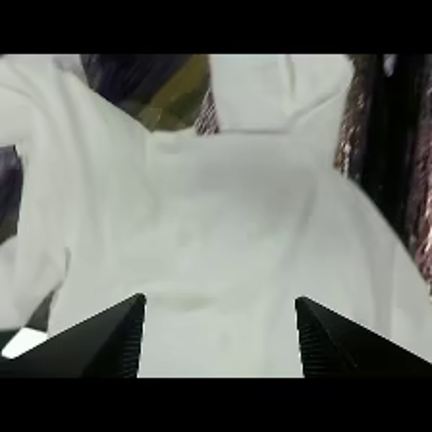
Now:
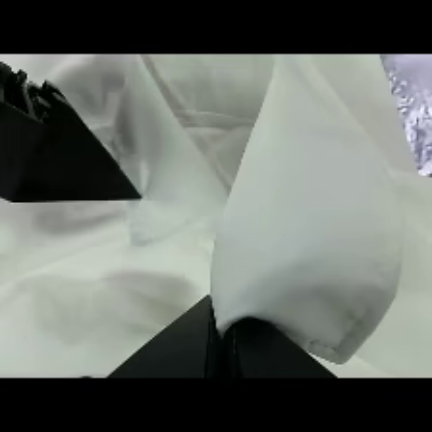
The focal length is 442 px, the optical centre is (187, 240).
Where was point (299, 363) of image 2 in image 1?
on the gripper
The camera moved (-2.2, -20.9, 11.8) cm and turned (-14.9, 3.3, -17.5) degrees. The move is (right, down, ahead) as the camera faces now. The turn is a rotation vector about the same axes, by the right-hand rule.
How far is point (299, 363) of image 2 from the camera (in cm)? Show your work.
Same point in image 1: it moves with the camera, so can't triangulate
Depth by eye: about 11.1 cm
